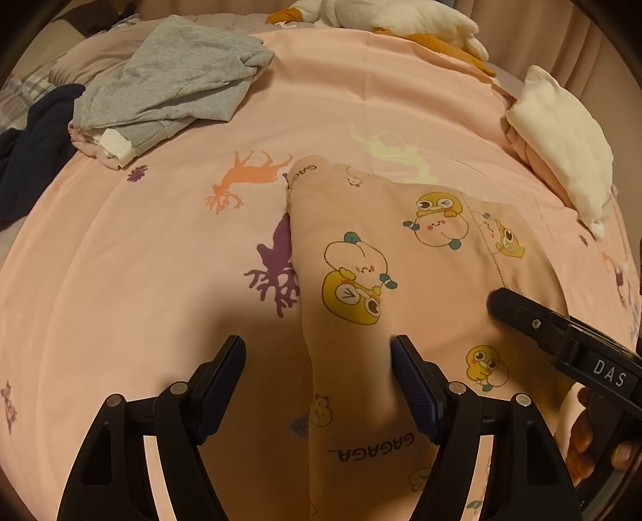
Which object, the pink bedsheet @ (140, 261) or point (279, 146), has more distance to the camera? -> Point (279, 146) lies farther out.
Which is further off, the small peach garment @ (401, 273) or point (408, 439)? -> The small peach garment @ (401, 273) sits farther back.
Note to self: check how much farther point (384, 252) is from the camera than point (273, 419). -> Something like 0.9 inches.
